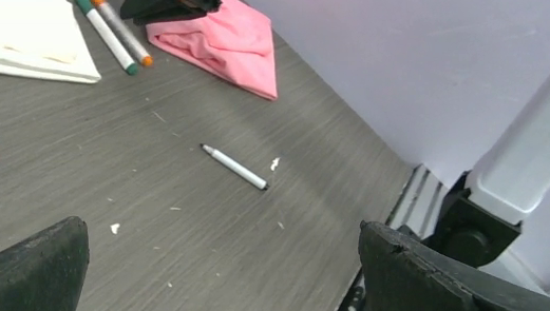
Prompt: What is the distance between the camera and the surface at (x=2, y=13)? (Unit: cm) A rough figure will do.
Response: roughly 38 cm

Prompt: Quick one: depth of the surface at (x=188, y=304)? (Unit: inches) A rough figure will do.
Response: roughly 14 in

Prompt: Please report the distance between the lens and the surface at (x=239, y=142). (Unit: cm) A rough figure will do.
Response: roughly 53 cm

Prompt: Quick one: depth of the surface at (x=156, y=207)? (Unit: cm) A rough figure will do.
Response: roughly 39 cm

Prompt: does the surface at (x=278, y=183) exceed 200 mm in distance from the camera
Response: yes

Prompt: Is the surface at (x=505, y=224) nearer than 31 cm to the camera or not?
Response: no

